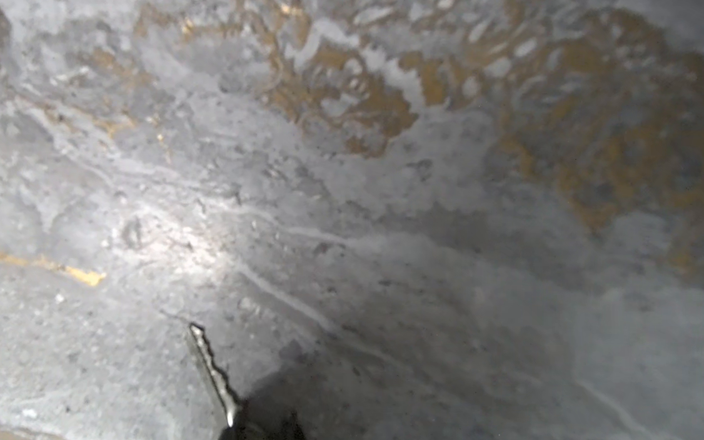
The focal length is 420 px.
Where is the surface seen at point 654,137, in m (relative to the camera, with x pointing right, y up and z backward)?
(0.045, 0.012, -0.076)

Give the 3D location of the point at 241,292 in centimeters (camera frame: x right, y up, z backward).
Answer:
(-2.3, -1.4, -8.4)

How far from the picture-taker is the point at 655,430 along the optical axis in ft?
0.31

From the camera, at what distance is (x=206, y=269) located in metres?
0.08

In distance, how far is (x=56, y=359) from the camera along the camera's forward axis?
3.54 inches

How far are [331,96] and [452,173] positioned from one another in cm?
2.4

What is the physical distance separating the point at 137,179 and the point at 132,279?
0.02 m

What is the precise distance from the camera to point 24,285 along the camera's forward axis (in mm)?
83

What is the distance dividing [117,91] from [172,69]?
12mm

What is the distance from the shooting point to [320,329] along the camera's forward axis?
87 mm

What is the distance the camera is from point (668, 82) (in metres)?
0.07

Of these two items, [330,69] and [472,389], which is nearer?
[330,69]

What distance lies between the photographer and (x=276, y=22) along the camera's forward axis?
0.224 feet

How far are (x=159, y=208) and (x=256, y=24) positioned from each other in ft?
0.12

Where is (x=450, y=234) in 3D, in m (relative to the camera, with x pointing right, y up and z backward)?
(0.016, -0.002, -0.081)

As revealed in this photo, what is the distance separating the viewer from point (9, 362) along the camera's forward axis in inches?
3.55

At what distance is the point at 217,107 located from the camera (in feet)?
0.24

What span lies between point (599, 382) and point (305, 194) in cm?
6.4

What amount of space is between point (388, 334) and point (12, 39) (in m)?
0.09
